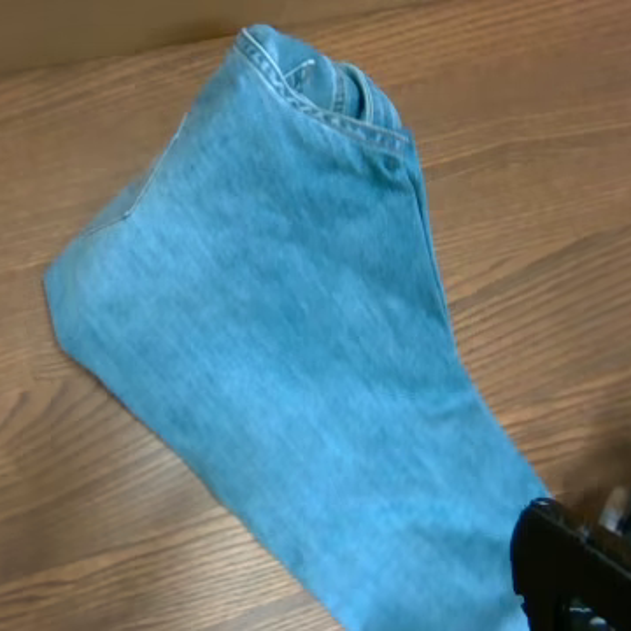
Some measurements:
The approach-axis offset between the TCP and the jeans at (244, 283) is 0.306 m.
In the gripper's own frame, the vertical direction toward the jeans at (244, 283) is down.
